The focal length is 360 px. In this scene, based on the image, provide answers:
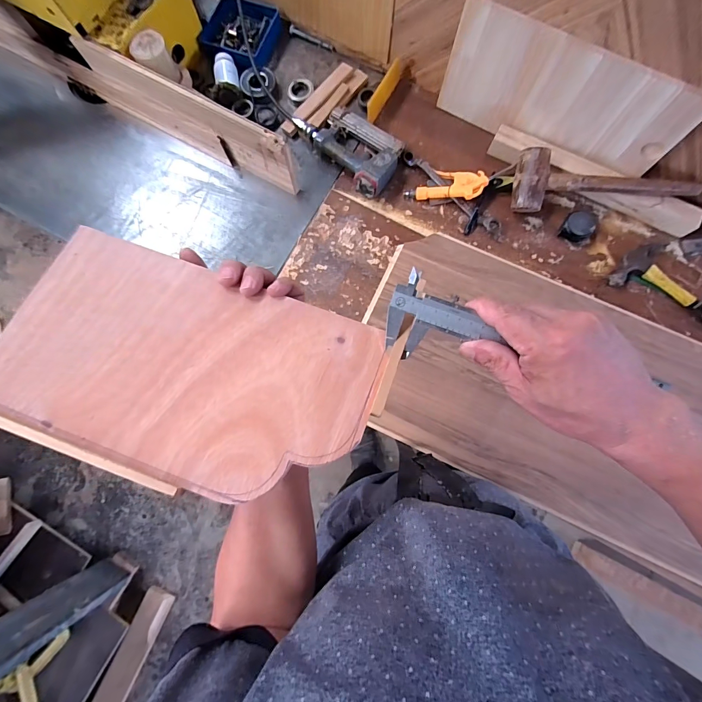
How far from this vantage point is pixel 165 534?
1.338 m

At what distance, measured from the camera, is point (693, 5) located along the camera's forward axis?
46.7cm

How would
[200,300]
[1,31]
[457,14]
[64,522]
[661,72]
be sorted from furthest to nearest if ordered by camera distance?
[64,522], [1,31], [457,14], [661,72], [200,300]

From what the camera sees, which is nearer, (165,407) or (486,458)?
(165,407)

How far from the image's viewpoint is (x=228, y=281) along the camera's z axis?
319 millimetres

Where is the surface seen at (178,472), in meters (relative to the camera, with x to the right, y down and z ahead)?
(-0.133, 0.094, 0.276)

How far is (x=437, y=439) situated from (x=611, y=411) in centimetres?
43.2

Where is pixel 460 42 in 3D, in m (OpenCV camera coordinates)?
(0.195, -0.548, 0.635)

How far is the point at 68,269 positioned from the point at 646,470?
493mm

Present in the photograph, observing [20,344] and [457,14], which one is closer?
[20,344]

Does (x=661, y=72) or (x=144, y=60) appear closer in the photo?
(x=661, y=72)

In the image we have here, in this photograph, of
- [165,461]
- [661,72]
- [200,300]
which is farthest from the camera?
[661,72]

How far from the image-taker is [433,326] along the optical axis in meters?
0.296

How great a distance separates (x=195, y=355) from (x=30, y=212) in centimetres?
74.8

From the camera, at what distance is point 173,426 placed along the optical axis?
287 mm

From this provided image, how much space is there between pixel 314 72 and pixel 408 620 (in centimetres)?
97.4

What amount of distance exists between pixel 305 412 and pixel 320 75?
0.819m

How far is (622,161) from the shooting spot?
2.179ft

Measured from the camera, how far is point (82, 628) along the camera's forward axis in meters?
1.143

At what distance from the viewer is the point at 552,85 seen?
2.026 feet

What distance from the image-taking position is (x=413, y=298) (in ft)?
0.975

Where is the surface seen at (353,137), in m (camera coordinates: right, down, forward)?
(0.005, -0.444, 0.746)

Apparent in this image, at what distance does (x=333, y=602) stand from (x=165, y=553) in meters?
1.371
